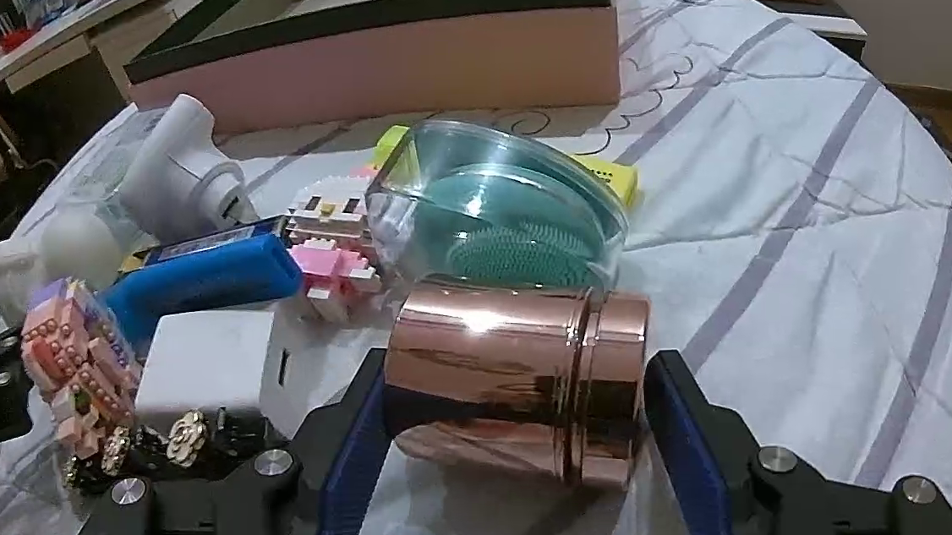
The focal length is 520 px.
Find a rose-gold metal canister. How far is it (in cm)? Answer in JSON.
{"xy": [528, 377], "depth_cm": 9.5}
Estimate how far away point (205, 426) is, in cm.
10.9
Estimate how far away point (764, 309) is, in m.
0.136
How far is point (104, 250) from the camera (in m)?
0.173
